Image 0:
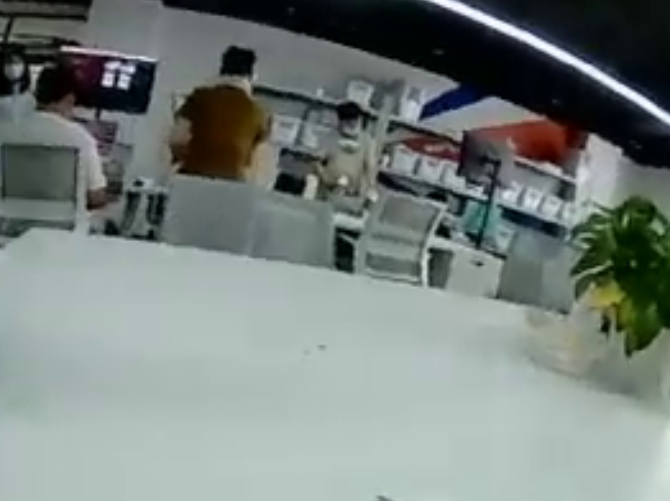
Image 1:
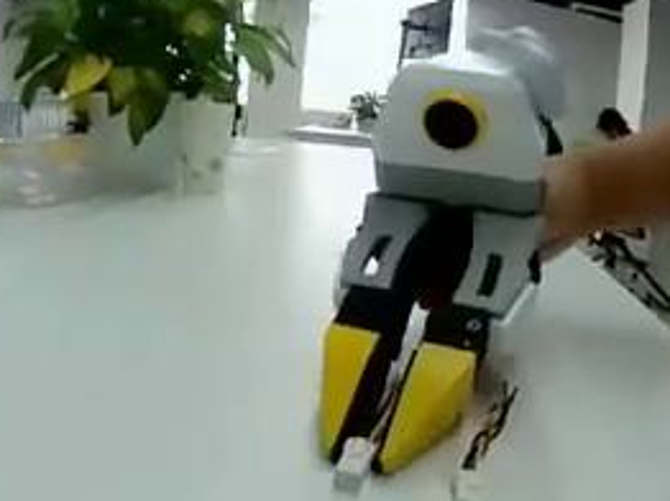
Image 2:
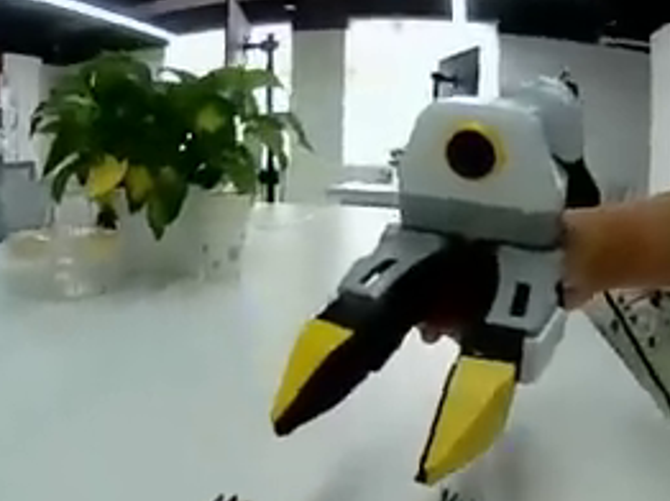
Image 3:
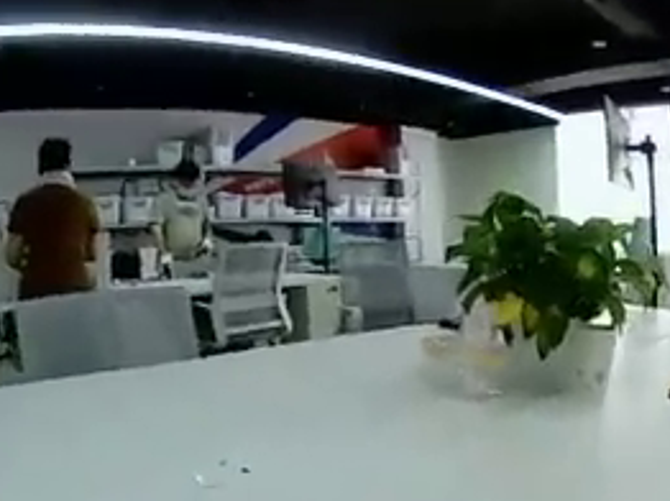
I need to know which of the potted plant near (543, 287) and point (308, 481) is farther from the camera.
the potted plant near (543, 287)

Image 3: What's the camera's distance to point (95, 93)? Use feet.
17.1 feet

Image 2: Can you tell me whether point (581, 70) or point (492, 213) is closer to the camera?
point (492, 213)

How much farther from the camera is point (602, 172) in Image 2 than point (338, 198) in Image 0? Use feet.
2.3 feet

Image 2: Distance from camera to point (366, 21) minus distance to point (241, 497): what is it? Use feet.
17.5 feet

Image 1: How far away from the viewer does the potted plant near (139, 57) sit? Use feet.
1.9 feet

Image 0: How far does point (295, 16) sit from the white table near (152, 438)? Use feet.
19.1 feet

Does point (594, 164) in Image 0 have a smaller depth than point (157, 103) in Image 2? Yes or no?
no

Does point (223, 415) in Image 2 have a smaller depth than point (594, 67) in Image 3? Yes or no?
yes

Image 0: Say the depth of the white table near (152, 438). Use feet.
1.2 feet

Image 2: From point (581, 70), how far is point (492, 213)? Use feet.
19.4 feet

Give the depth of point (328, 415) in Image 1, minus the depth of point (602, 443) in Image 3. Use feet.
-1.4 feet

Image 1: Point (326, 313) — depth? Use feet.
1.0 feet

